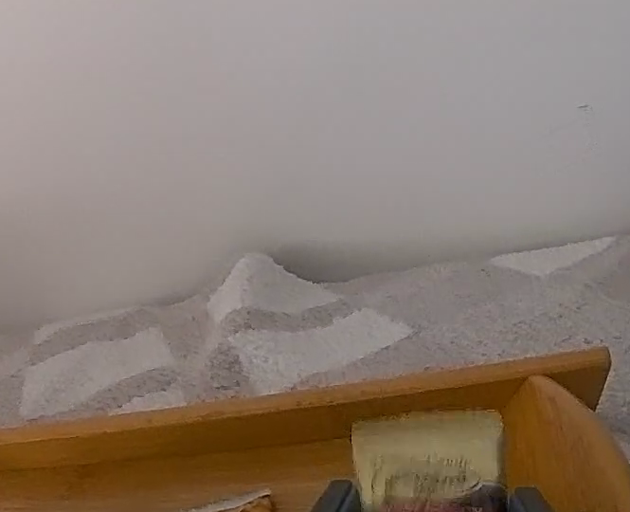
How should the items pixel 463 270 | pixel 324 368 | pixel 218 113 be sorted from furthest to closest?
pixel 218 113 → pixel 463 270 → pixel 324 368

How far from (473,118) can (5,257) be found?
1.238ft

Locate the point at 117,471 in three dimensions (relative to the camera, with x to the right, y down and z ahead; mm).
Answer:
(-81, 83, 265)

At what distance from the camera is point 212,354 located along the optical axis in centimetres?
36.5

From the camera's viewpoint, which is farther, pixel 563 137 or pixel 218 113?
pixel 218 113

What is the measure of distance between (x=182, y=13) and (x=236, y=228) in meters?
0.15

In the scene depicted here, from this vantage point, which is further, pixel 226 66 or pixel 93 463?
pixel 226 66

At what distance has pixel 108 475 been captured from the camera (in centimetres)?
26.5

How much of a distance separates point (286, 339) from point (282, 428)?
0.12 metres

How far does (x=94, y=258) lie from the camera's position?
1.715 feet

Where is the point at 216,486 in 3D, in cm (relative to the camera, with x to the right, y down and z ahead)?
(-3.7, 8.1, 24.3)

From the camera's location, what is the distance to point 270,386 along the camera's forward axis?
32.4 cm

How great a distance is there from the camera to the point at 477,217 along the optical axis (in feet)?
1.48

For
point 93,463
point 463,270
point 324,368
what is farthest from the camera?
point 463,270

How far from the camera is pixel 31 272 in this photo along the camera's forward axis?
53.9 centimetres

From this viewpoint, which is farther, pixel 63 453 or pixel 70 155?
pixel 70 155

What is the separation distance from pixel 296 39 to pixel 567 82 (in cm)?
16.8

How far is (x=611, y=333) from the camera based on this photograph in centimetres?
29.7

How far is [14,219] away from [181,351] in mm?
223

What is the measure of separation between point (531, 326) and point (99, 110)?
12.85 inches

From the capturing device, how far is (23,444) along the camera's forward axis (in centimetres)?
28.0

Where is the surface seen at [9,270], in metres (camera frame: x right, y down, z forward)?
(-0.252, 0.006, 0.543)

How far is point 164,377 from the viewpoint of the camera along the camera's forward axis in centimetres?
36.9
